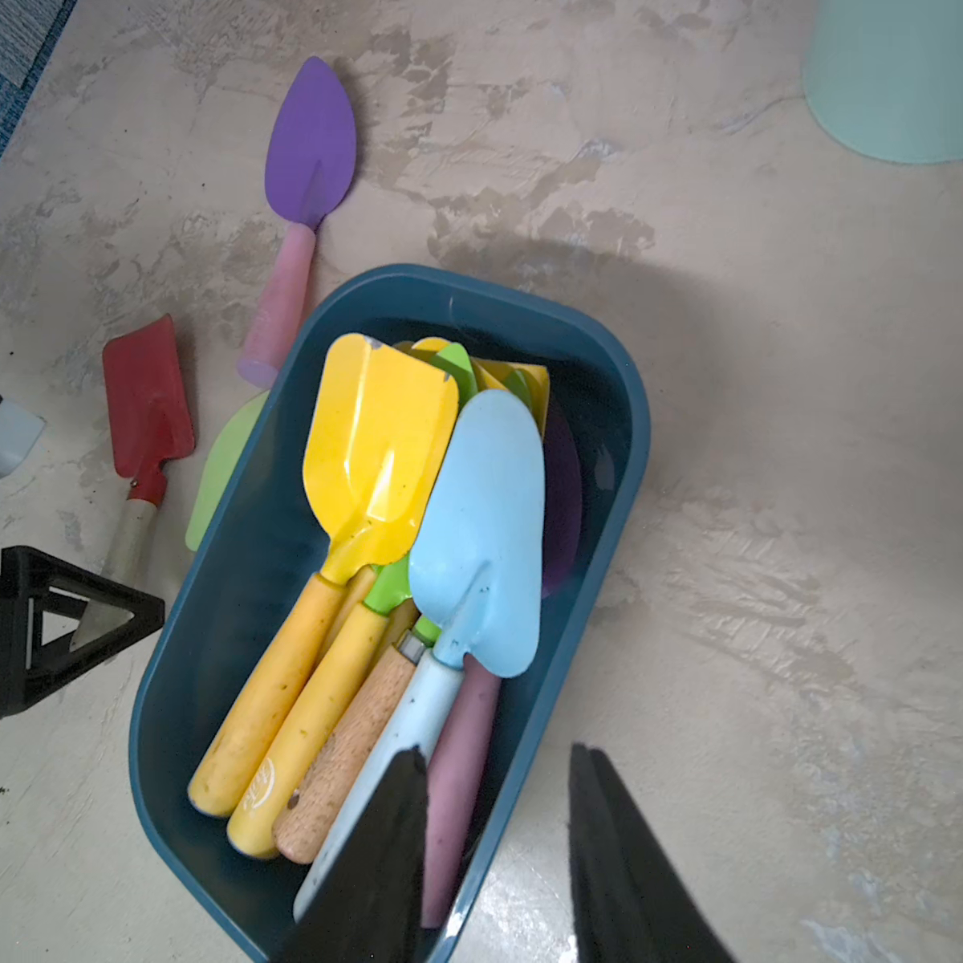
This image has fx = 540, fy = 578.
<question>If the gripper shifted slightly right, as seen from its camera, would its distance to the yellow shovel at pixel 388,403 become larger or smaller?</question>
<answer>Larger</answer>
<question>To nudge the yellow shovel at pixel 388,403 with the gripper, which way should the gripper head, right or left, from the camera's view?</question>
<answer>Left</answer>
